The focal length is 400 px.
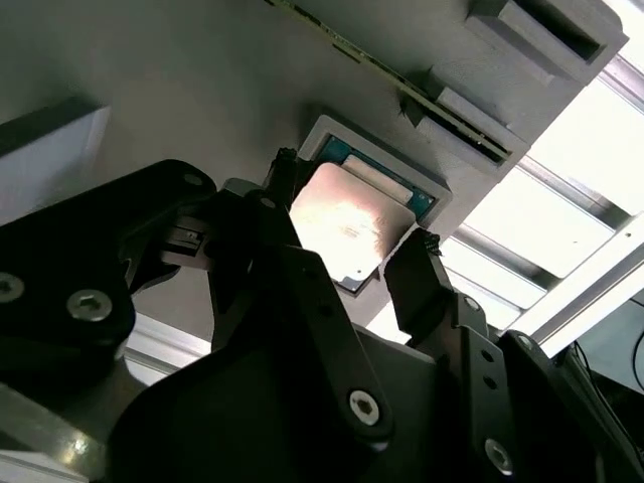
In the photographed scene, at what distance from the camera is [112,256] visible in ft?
0.242

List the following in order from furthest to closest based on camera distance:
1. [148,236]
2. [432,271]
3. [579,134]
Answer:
[579,134] > [432,271] > [148,236]

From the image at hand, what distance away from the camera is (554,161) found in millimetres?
159

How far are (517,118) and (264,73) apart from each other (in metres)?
0.092

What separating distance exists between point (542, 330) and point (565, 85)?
0.128 metres

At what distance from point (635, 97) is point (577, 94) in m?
0.027

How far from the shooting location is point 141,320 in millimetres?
212

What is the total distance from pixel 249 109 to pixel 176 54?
30 mm

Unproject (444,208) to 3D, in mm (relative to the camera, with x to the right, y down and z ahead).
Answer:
(50, -13, 162)

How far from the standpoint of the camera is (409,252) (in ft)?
0.477

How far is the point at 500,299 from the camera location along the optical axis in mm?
199

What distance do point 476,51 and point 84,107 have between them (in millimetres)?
138

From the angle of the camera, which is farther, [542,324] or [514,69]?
[542,324]

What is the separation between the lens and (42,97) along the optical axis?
0.476ft

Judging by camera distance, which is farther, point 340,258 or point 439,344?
point 340,258

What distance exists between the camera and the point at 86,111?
141 mm

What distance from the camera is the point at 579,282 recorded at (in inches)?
7.47

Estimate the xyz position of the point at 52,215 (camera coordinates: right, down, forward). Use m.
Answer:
(-0.051, -0.005, 0.076)

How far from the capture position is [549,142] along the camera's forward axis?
0.506 ft

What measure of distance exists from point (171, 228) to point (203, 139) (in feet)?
0.210

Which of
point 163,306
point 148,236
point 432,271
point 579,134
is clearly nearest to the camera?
point 148,236

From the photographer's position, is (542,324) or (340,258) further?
(542,324)

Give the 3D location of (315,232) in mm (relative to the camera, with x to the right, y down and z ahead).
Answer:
(-2, -3, 155)
